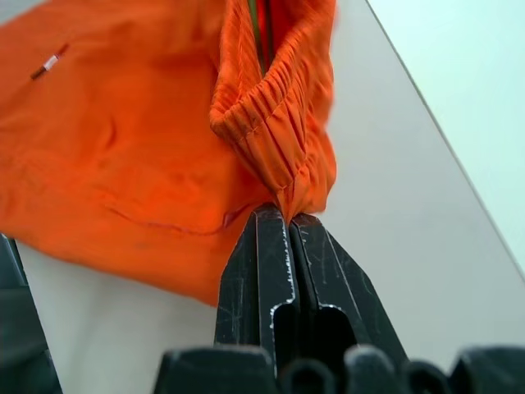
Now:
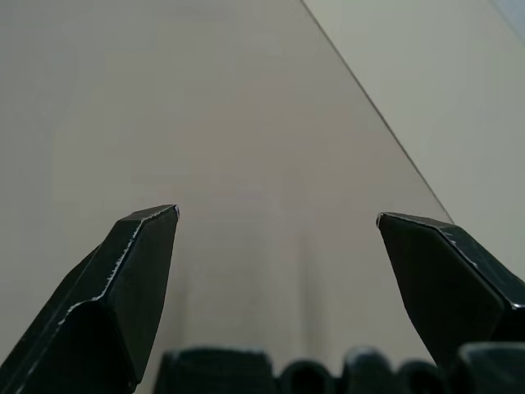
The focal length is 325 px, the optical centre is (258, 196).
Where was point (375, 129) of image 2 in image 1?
[413, 102]
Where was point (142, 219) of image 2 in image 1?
on the gripper
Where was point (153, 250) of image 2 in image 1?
on the gripper
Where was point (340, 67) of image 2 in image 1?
[387, 46]
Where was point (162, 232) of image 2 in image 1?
on the gripper
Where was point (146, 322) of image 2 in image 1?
on the gripper
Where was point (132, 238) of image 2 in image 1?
on the gripper
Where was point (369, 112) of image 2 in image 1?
[410, 87]
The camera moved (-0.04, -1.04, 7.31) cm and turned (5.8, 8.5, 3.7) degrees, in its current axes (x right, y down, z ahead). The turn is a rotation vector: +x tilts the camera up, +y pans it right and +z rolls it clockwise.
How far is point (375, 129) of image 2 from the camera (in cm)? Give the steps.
In image 1: (413, 102)
Lens distortion: small
Without the rotation = (413, 102) rotated by (-5.8, -8.5, -3.7) degrees = (350, 133)
Shift in x = 350 - 375 = -25 px
Pixels from centre = 350 - 258 = 92 px
Depth = (focal length * move right - pixels from centre * move ahead) / shift = (325 * (-0.04) - 92 * 7.31) / (-25) = (-13 - 672.52) / (-25) = -685.52 / (-25) = 27.4 cm
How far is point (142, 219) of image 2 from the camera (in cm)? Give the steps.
In image 1: it moves with the camera, so can't triangulate
Depth by eye ~ 7.7 cm
